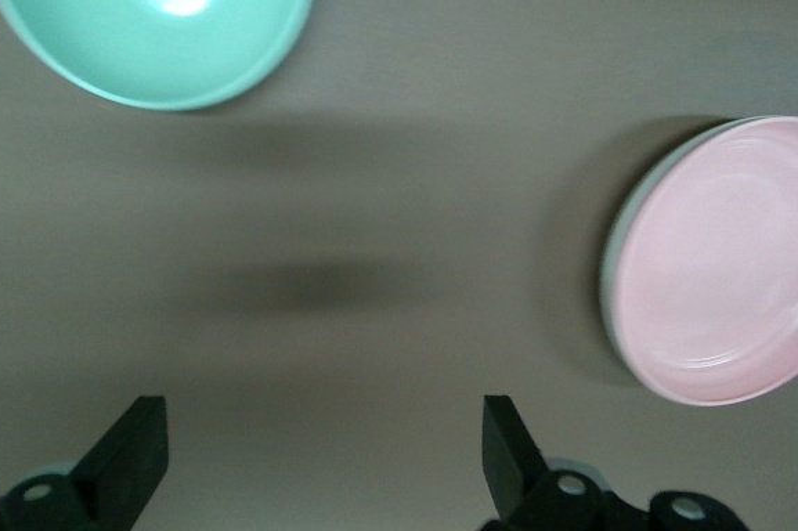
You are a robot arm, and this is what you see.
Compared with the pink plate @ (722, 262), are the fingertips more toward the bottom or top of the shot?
bottom
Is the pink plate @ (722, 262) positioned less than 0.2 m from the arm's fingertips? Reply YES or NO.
NO
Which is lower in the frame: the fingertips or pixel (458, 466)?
pixel (458, 466)
